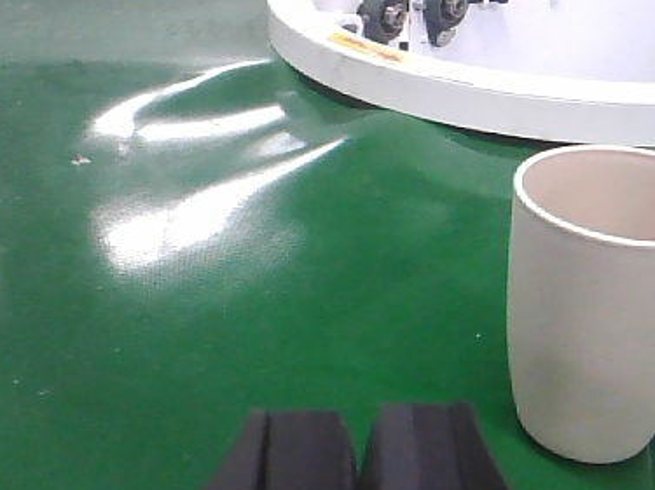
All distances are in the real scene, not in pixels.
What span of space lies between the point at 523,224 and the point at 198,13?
651 millimetres

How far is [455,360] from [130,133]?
0.313 metres

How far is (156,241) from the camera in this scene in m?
0.460

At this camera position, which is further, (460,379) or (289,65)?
(289,65)

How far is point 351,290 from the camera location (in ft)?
1.382

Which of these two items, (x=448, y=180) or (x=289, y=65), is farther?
(x=289, y=65)

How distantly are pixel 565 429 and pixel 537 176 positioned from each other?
0.093 m

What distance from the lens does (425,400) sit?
35.1 centimetres

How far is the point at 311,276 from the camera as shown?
1.417 feet

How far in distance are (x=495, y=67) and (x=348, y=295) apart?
746mm

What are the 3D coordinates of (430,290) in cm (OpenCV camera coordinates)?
(5.0, 2.2, 42.2)

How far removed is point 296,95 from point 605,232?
37.0 centimetres

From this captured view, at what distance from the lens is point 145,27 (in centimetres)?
82.3

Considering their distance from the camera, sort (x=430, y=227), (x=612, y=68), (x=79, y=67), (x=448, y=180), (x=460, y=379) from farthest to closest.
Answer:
(x=612, y=68), (x=79, y=67), (x=448, y=180), (x=430, y=227), (x=460, y=379)

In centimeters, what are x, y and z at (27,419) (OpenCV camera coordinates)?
(-11.5, 6.7, 33.7)

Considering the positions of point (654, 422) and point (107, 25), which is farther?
point (107, 25)

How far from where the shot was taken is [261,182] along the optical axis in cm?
52.6

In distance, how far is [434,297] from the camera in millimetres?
417

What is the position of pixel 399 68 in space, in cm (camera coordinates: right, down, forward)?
(5.0, -12.3, 60.4)

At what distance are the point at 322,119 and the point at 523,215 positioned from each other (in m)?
0.350

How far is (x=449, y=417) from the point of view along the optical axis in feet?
0.359

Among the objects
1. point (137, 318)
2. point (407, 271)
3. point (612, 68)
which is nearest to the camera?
point (137, 318)

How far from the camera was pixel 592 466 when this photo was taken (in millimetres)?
318
